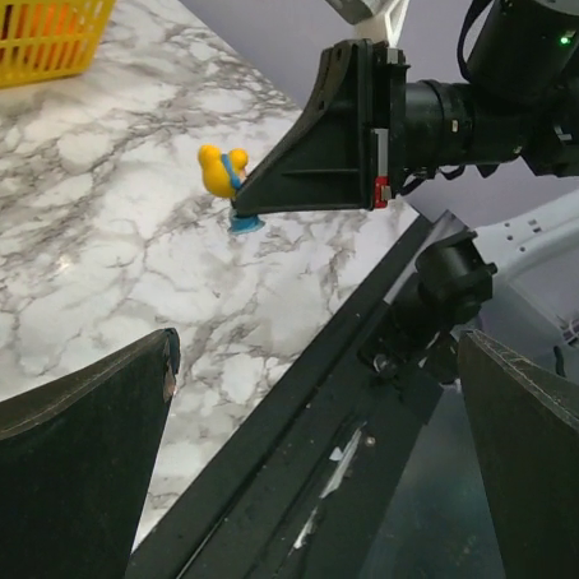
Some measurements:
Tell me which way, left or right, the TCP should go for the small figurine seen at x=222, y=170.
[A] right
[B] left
[B]
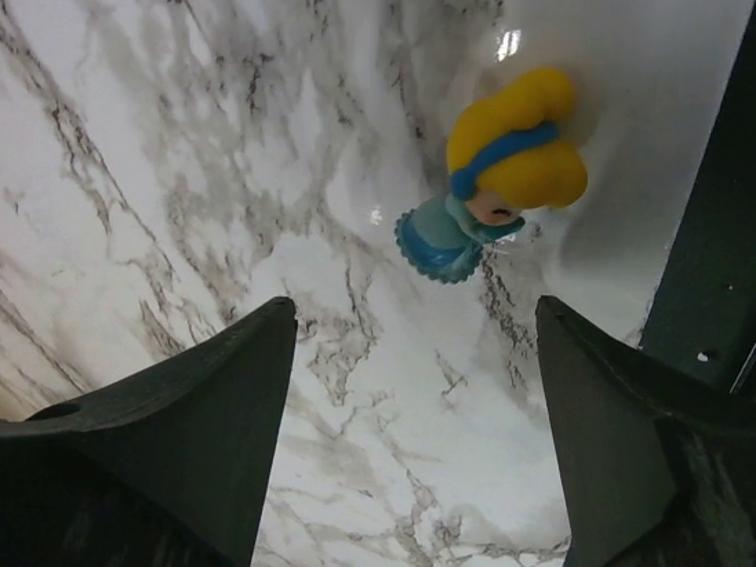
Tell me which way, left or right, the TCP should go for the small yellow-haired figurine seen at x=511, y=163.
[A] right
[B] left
[A]
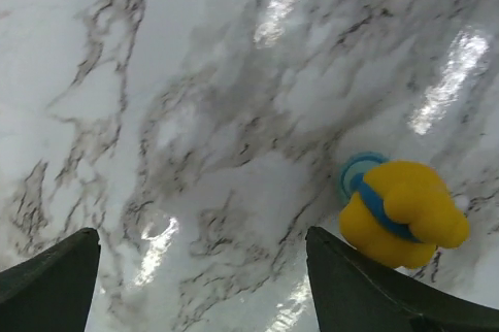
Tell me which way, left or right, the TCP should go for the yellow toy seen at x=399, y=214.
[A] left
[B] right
[B]
